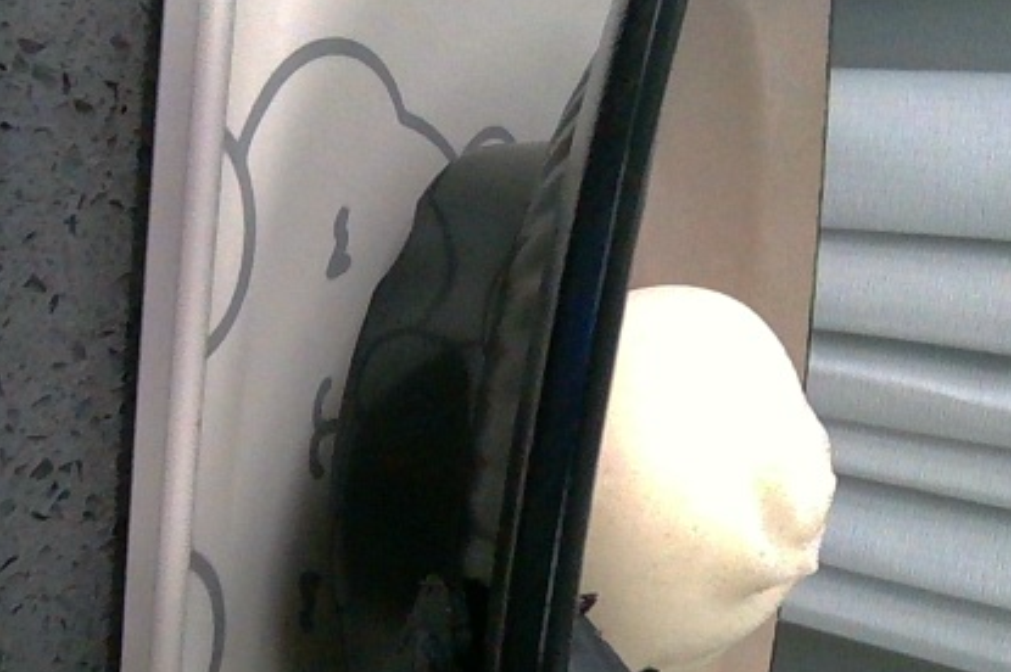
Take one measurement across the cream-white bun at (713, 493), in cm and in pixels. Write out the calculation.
Real size: about 5.4 cm
Opposite edges: (686, 664), (743, 306)
Size in pixels = sqrt((743 - 686)^2 + (664 - 306)^2) = 363 px
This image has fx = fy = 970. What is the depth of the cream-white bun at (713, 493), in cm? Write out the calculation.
Depth = focal length * real size / size in pixels = 970 * 5.4 / 363 = 14.4 cm
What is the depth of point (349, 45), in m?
0.137
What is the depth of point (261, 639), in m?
0.144
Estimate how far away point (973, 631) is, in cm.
33.5
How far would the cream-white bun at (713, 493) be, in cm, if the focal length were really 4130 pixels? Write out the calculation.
Depth = focal length * real size / size in pixels = 4130 * 5.4 / 363 = 61.4 cm
